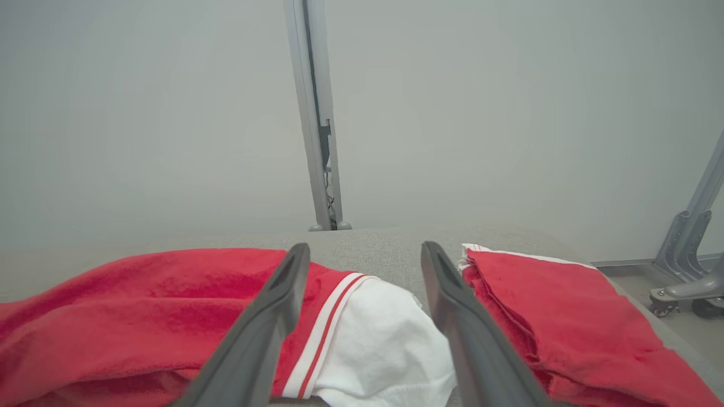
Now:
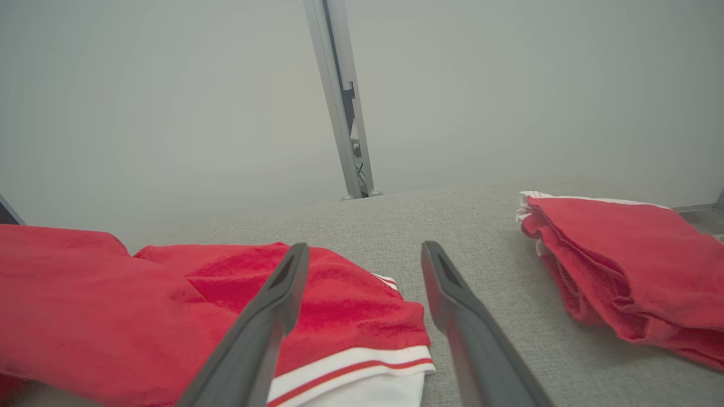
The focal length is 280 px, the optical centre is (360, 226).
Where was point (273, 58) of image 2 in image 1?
[255, 88]
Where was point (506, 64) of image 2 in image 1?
[471, 119]
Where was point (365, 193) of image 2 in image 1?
[334, 224]
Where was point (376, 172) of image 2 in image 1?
[346, 204]
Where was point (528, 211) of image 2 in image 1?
[468, 262]
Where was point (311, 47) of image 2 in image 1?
[292, 83]
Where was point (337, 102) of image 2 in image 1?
[313, 134]
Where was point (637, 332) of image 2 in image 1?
[543, 388]
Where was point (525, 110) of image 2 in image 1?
[486, 161]
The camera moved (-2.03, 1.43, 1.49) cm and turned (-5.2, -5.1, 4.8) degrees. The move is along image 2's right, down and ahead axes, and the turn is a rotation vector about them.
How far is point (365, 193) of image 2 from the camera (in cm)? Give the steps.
In image 1: (334, 224)
Lens distortion: small
Corrected for the turn = (334, 224) rotated by (5.2, 5.1, -4.8) degrees = (358, 200)
Shift in x = 358 - 365 = -7 px, too small to triangulate
Depth ≈ 75.1 cm
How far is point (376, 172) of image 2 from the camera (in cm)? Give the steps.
In image 1: (346, 204)
Lens distortion: small
Corrected for the turn = (346, 204) rotated by (5.2, 5.1, -4.8) degrees = (368, 178)
Shift in x = 368 - 376 = -8 px, too small to triangulate
Depth ≈ 71.4 cm
